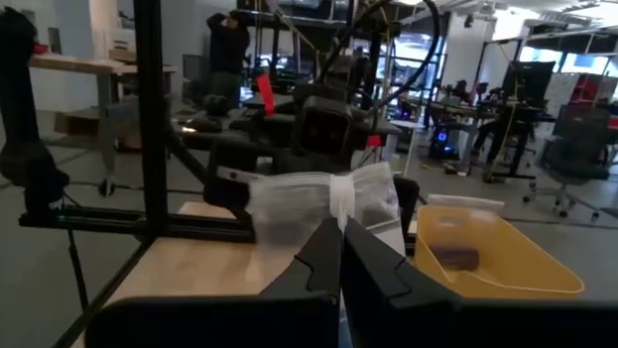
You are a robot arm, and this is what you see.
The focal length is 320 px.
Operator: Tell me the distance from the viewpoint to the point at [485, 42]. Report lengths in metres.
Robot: around 4.79 m
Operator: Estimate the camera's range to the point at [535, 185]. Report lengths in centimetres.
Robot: around 378 cm
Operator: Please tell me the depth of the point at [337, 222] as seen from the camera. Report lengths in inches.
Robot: around 4 in
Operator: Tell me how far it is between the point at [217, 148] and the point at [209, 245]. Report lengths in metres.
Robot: around 0.44 m
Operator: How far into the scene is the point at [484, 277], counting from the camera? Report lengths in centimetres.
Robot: around 64 cm
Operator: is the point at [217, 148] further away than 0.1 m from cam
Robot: yes
